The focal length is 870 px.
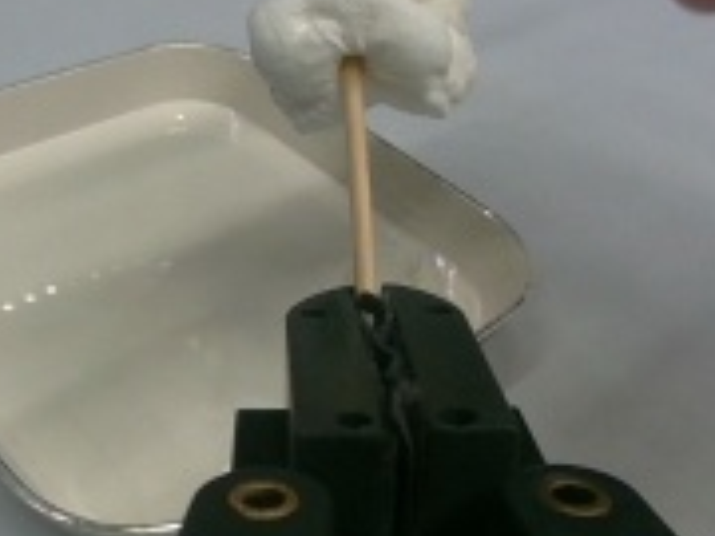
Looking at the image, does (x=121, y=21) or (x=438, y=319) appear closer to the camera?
(x=438, y=319)

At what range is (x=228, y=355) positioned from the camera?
0.213 metres

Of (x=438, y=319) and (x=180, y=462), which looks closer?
(x=438, y=319)

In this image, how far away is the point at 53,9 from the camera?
0.330m

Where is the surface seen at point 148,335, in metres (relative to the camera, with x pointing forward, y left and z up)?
(0.212, 0.053, -0.017)

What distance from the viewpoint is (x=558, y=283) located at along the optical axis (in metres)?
0.262

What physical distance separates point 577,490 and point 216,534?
0.103 ft

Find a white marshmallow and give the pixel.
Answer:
[379, 33]

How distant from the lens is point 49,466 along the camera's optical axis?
17.8 cm

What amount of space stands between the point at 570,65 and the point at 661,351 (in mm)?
165

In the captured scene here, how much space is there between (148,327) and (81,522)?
70mm

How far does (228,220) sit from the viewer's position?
25.2 cm

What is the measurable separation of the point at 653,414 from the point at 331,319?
0.154m

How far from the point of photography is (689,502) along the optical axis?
209 millimetres

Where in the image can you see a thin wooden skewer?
(359, 196)

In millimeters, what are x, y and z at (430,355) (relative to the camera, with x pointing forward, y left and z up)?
(91, -8, -9)

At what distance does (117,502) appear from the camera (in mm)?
175

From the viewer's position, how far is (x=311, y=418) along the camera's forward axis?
7.9cm

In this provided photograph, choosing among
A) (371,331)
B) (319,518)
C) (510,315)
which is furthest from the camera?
(510,315)
